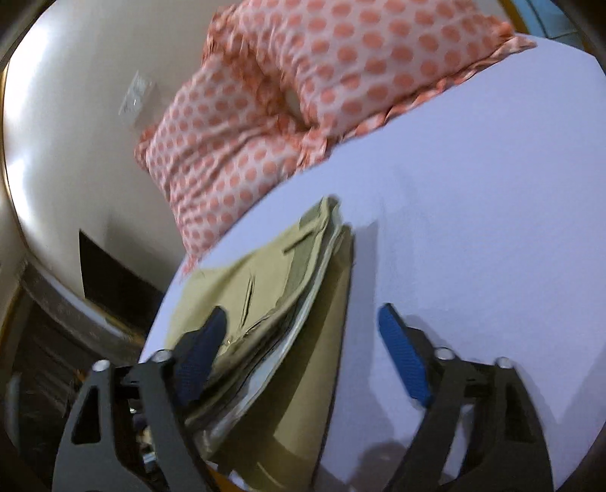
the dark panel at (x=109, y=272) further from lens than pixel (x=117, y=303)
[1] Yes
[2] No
2
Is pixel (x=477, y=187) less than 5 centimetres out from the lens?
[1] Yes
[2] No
2
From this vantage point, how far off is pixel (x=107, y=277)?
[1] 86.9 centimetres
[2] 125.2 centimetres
1
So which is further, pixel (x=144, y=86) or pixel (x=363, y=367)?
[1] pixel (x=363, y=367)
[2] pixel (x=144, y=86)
2
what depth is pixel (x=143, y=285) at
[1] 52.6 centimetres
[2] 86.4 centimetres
2
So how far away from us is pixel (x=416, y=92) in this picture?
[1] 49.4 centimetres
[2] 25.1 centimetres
2
